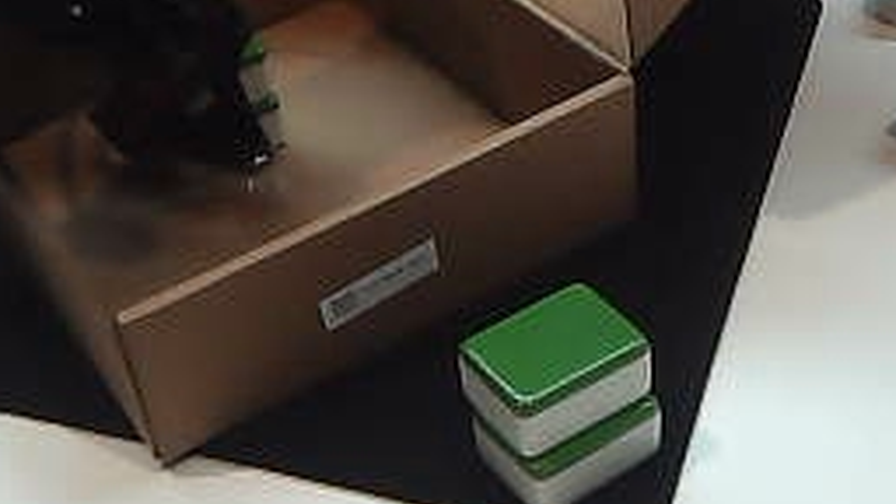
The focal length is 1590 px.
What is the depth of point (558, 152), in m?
0.51
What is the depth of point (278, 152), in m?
0.60
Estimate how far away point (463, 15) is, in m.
0.59
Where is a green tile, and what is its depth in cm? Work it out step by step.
Position in the image: (547, 351)
Edge pixels: (488, 382), (618, 314)
Apparent size = sqrt((618 - 488)^2 + (382 - 314)^2) = 147 px
Real size: about 4.3 cm
Distance = focal length * real size / apparent size = 1590 * 4.3 / 147 = 46.5 cm
